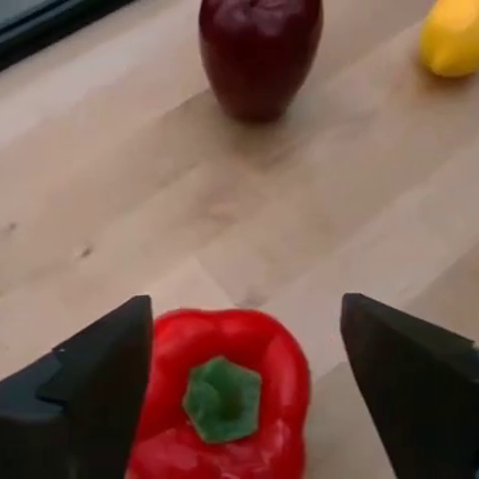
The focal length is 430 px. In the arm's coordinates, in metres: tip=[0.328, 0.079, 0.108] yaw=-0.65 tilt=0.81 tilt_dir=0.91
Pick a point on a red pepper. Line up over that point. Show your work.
Red pepper: pixel (221, 398)
Where the gripper would land: (232, 358)
Offset right in the image ≈ -0.005 m
Offset up in the image ≈ -0.014 m
Image right, in the arm's axes = (cos(yaw), sin(yaw)) = (cos(-0.65), sin(-0.65)) = (0.796, -0.605)
Image up, in the arm's axes = (-sin(yaw), cos(yaw)) = (0.605, 0.796)
Move = offset right × image right + offset up × image up = -0.005 × (0.796, -0.605) + (-0.014) × (0.605, 0.796) = (-0.012, -0.008) m
New position = tip + move = (0.328, 0.079) + (-0.012, -0.008) = (0.316, 0.071) m
Distance to move = √((-0.012)² + (-0.008)²) = 0.014 m
Lined up to begin with (within 0.02 m)? 0.014 < 0.02, so yes
